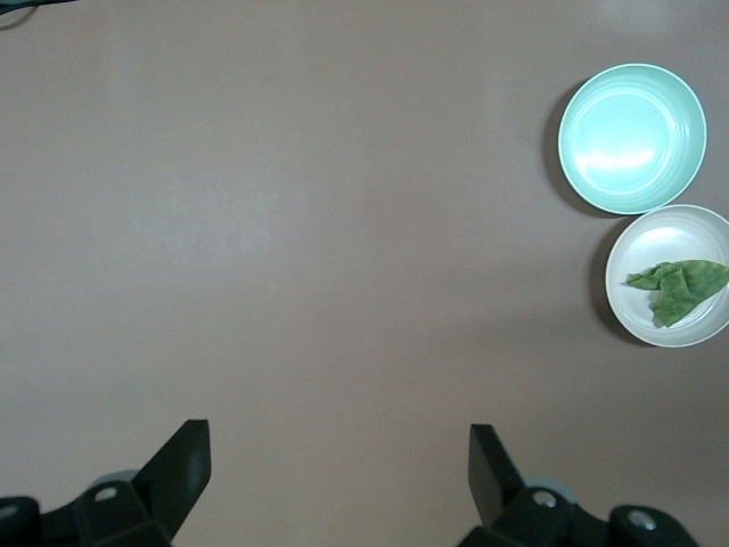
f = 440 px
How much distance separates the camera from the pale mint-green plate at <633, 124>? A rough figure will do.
61 cm
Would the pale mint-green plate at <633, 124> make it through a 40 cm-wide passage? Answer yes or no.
Yes
